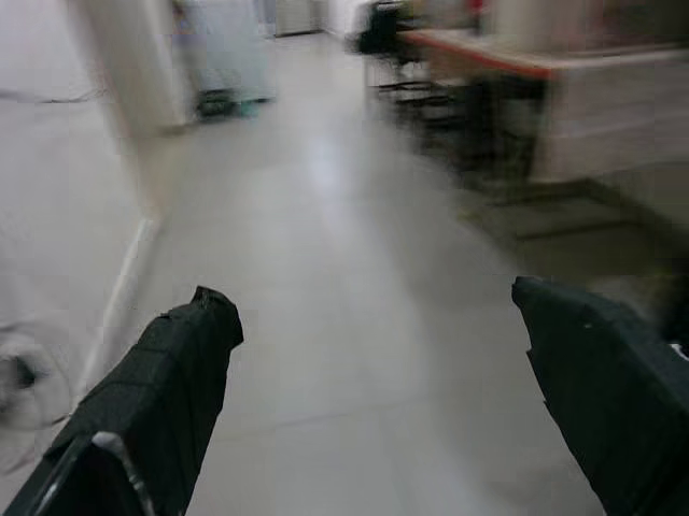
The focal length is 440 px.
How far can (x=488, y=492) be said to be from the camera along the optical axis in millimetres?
878

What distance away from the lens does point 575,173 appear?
3.038ft

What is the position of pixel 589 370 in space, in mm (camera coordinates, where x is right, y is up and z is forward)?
(42, -19, 77)

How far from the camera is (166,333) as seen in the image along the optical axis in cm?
8.1

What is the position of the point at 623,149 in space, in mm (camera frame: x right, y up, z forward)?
(574, 227, 917)

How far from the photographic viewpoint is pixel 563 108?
855mm

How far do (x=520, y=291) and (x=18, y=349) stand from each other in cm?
102.3

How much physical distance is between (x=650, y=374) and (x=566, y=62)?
37.29 inches

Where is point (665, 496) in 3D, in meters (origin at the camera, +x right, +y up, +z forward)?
(0.046, -0.034, 0.064)

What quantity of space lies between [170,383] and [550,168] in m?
0.971

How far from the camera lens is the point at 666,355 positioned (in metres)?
0.067

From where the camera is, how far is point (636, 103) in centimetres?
87.7

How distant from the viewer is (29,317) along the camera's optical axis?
91.3 centimetres

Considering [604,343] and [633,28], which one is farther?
[633,28]

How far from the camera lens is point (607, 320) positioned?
0.242 ft

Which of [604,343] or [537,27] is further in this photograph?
[537,27]

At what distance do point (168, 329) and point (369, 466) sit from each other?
37.84 inches

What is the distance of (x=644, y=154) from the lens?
3.047ft

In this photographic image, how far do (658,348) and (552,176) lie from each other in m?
0.952

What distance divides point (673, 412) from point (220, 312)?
8.5 cm
